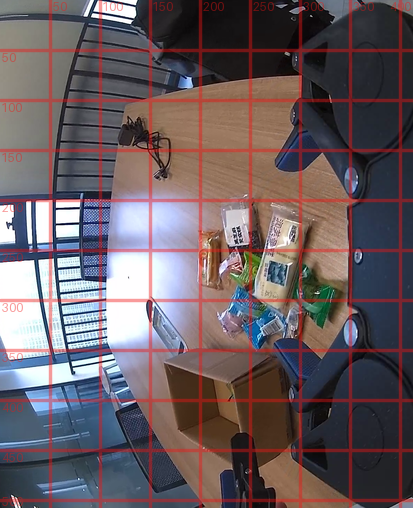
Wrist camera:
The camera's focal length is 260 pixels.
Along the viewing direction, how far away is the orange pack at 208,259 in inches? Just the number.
17.2
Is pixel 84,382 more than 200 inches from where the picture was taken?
No.
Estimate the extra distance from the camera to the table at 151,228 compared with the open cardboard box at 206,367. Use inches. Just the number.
13.5
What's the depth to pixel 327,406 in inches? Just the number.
3.0
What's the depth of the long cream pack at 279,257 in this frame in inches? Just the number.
12.0
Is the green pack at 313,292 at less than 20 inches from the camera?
Yes.
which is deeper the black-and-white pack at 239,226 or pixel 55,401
pixel 55,401
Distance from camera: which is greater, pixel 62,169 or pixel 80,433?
pixel 80,433
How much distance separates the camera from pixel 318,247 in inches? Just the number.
11.4
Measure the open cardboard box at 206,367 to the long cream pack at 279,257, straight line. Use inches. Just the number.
7.3
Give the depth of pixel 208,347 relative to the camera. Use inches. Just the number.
19.6
